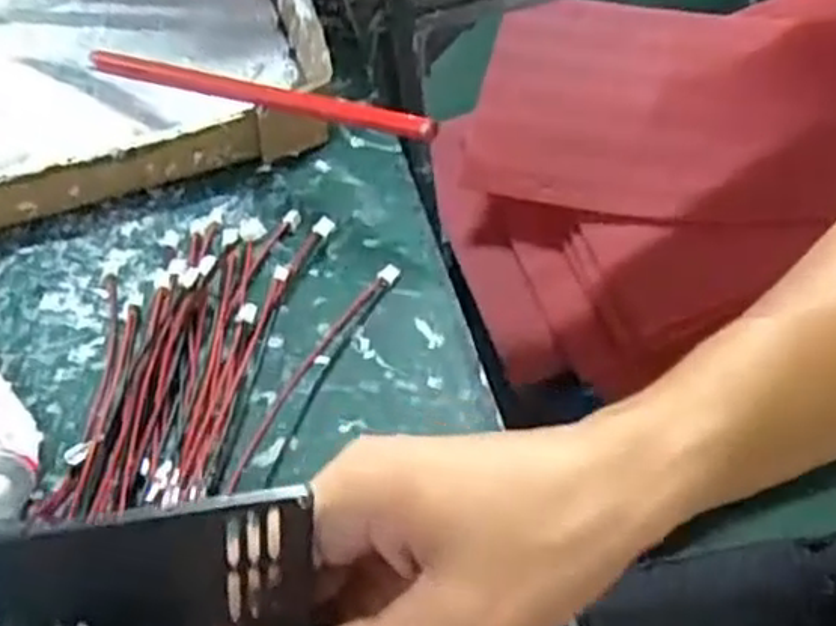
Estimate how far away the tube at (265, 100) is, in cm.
42.8
